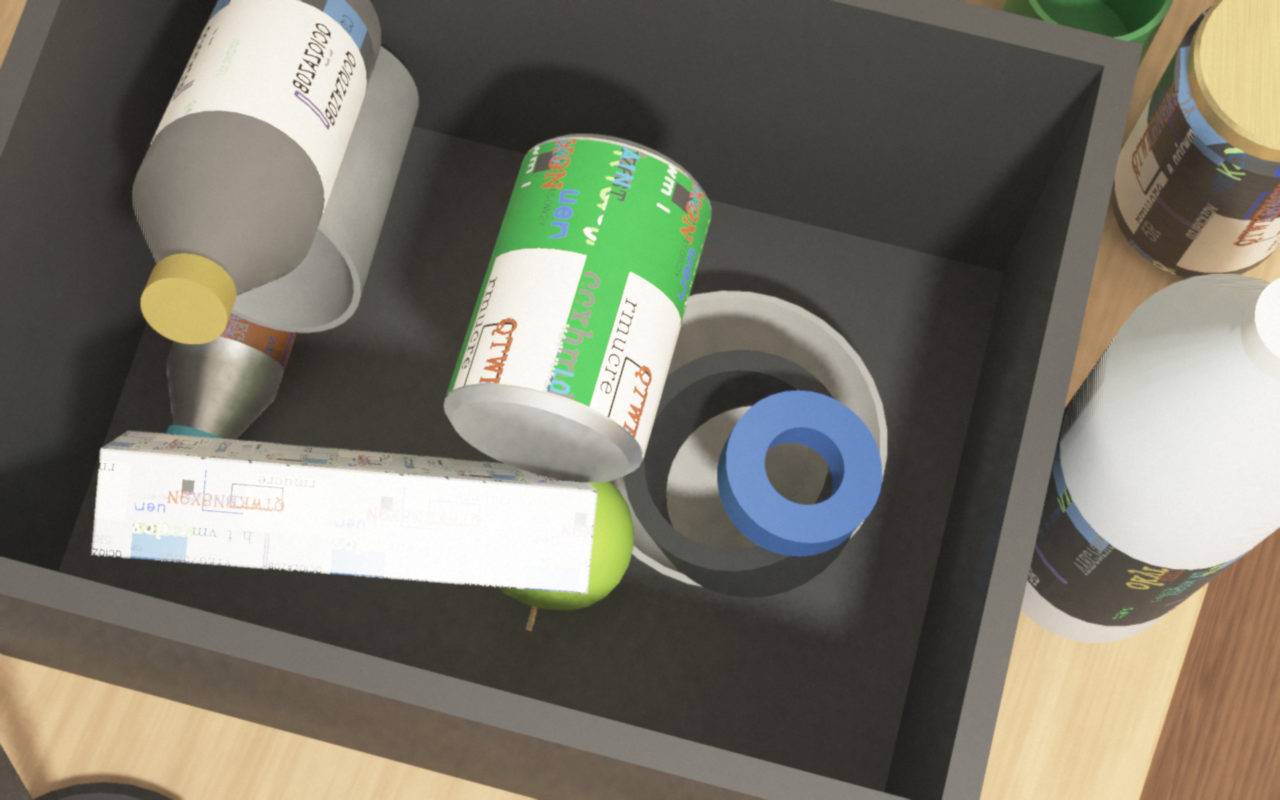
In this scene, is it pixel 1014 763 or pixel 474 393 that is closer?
pixel 474 393

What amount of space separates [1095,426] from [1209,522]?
51 mm

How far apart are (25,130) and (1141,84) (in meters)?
0.524

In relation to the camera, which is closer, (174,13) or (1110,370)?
(1110,370)

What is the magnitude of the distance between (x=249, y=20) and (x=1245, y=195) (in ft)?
1.352

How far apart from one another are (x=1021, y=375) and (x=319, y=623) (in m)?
0.336

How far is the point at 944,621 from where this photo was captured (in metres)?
0.826

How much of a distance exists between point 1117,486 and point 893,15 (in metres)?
0.190

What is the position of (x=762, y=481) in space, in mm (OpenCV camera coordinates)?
(47, 32, 808)

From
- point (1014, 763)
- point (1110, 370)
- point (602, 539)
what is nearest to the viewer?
point (1110, 370)

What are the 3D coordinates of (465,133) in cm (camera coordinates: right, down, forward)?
(-8.2, -12.5, 98.0)

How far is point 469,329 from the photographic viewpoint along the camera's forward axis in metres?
0.750

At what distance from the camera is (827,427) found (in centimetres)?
82.0

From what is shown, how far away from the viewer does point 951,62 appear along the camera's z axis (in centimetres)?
78.8

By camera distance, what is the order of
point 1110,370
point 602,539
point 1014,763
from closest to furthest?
point 1110,370, point 602,539, point 1014,763

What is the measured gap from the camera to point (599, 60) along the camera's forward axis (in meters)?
0.867

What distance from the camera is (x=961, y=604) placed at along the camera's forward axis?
778mm

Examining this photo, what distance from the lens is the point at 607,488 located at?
0.854 metres

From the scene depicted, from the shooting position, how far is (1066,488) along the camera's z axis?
783 mm

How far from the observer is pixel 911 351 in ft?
3.138

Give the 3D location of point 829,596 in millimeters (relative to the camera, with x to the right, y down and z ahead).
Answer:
(84, 87, 923)

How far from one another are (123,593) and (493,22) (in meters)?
0.294
